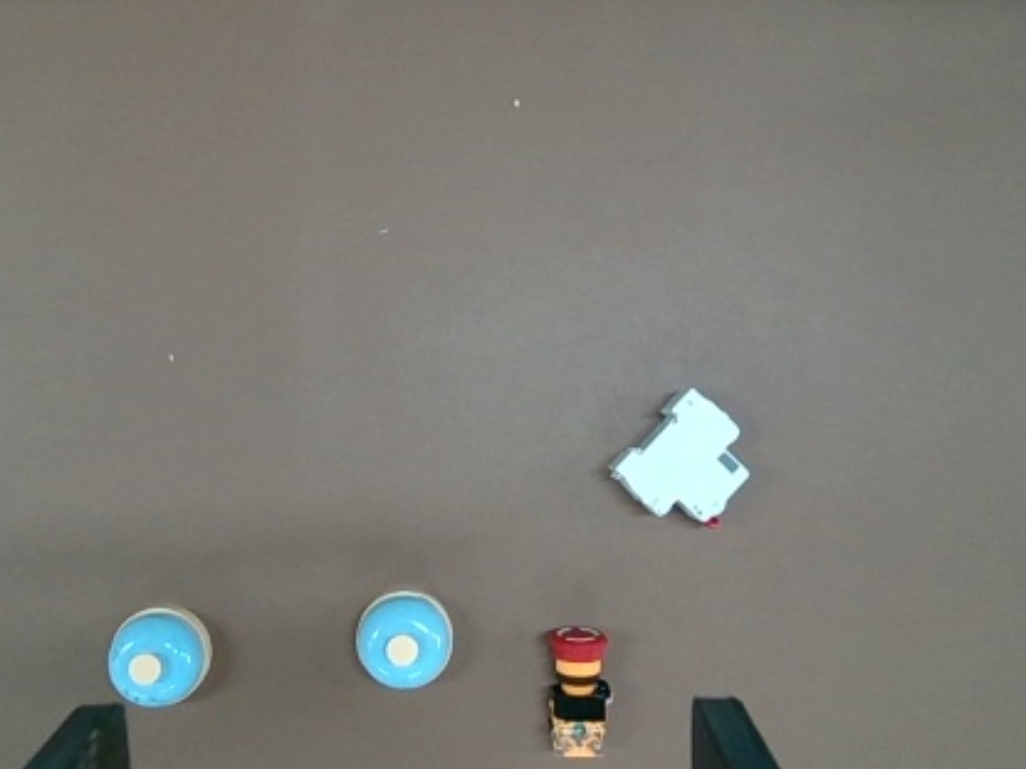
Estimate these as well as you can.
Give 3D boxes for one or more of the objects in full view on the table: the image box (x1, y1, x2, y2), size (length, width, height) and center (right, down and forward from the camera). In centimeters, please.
1. blue round knob: [356, 591, 452, 690], [6.0, 5.6, 4.1], [-6.9, 16.3, 62.0] cm
2. toy figure: [546, 626, 611, 759], [8.1, 3.6, 2.7], [4.2, 20.0, 63.1] cm

